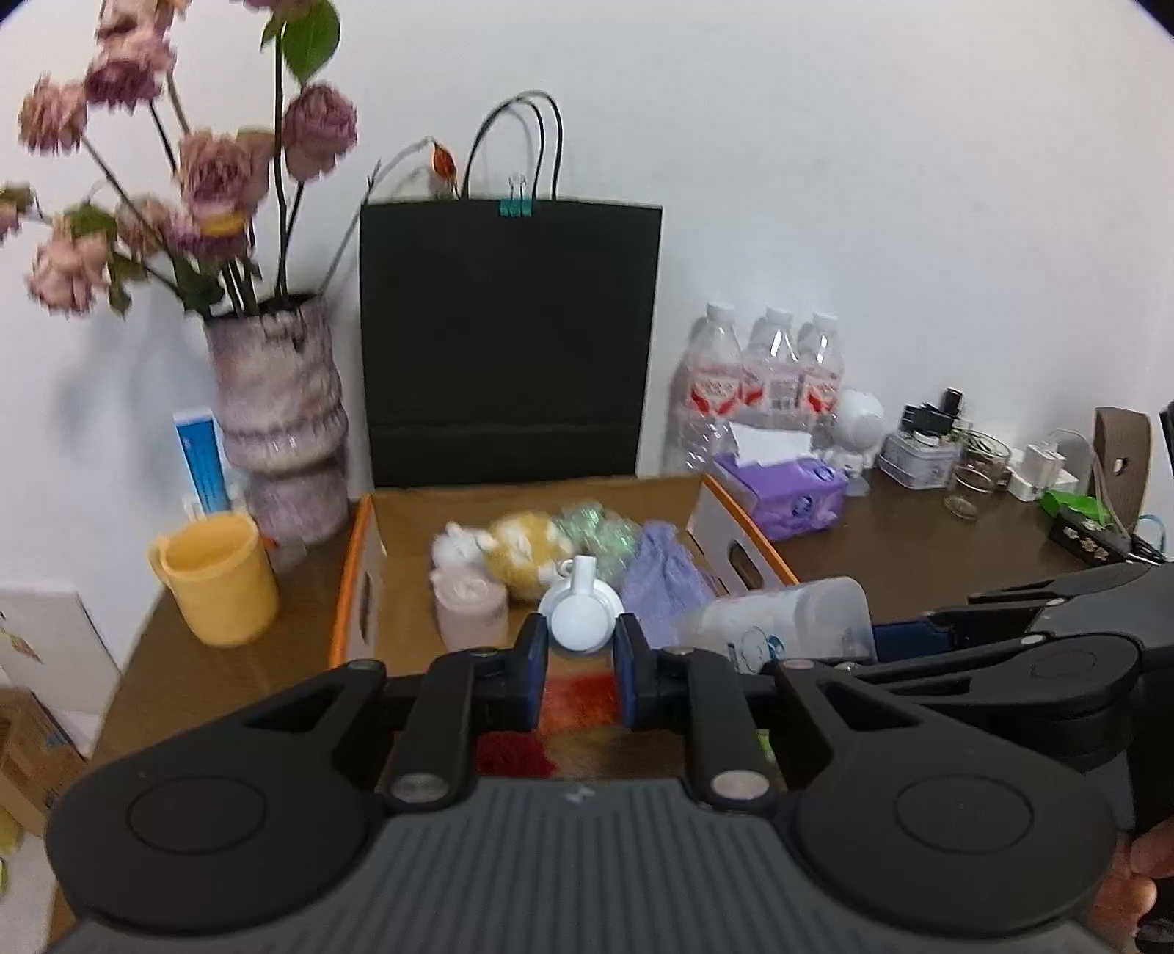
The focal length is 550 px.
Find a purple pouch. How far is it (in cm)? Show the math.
Pixel: (792, 498)
Endpoints: (779, 540), (781, 463)
Apparent span = sqrt((781 - 779)^2 + (540 - 463)^2) = 77 px
Physical span ≈ 8.2 cm
Distance from the camera = focal length * physical span / apparent span = 550 * 8.2 / 77 = 58.6 cm
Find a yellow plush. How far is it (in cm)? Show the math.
Pixel: (523, 548)
Endpoints: (496, 577), (556, 528)
Apparent span = sqrt((556 - 496)^2 + (577 - 528)^2) = 77 px
Physical span ≈ 5.7 cm
Distance from the camera = focal length * physical span / apparent span = 550 * 5.7 / 77 = 40.7 cm
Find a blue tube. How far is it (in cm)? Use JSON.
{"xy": [197, 432], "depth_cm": 44.7}
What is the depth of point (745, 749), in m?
0.067
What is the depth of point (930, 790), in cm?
5.0
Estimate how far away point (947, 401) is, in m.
0.720
